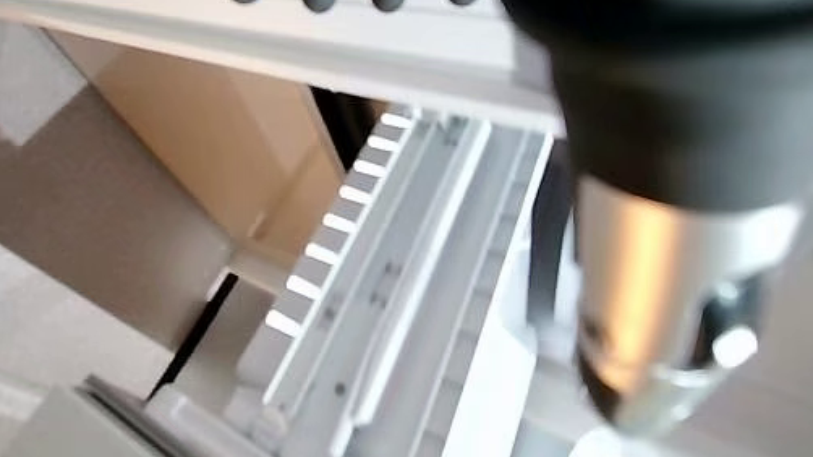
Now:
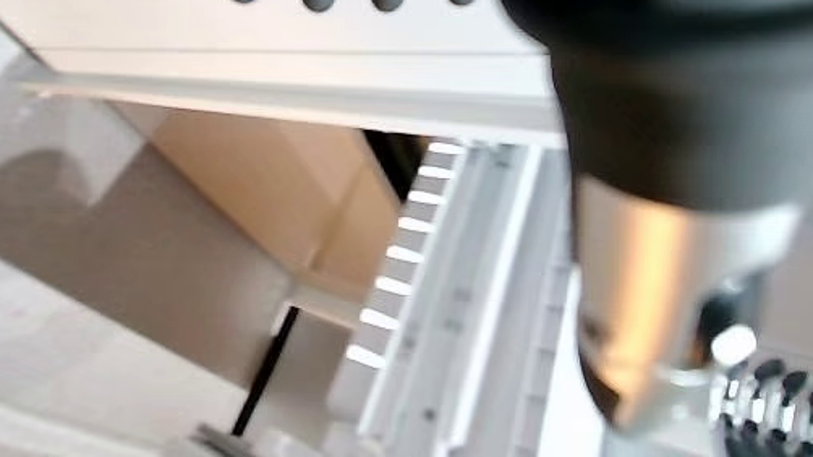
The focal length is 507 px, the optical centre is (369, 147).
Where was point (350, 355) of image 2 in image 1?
[269, 321]
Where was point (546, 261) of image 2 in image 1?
[482, 243]
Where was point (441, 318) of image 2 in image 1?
[367, 291]
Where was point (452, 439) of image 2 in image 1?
[360, 417]
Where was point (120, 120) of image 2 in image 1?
[60, 55]
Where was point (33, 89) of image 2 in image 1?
out of view
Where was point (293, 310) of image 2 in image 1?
[232, 277]
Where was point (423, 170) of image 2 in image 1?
[371, 141]
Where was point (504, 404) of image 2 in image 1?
[417, 383]
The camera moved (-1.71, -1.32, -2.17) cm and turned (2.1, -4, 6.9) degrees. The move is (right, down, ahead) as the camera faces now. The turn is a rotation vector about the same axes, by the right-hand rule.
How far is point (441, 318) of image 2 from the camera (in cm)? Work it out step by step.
In image 1: (367, 291)
Lens distortion: small
With the camera's turn undone = (367, 291) rotated by (-2.1, 4, -6.9) degrees = (421, 309)
Parallax in x = 421 - 441 = -20 px
Pixels from centre = 421 - 369 = 52 px
Depth = (focal length × move right - pixels from centre × move ahead) / parallax = (507 × (-1.71) - 52 × (-2.17)) / (-20) = (-866.97 - (-112.84)) / (-20) = -754.13 / (-20) = 37.7 cm
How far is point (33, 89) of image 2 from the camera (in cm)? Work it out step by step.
In image 1: out of view, so can't triangulate
Depth ≈ 76.6 cm
